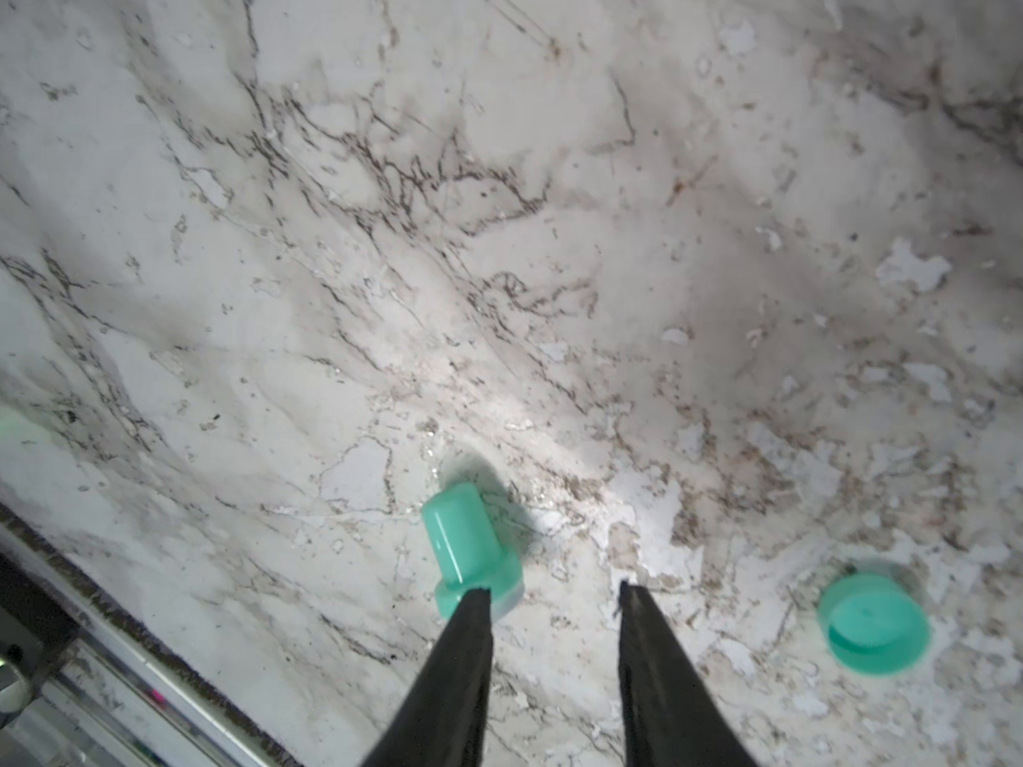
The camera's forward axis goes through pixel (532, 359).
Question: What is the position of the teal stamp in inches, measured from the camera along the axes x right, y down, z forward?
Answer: [-0.8, 2.1, 5.1]

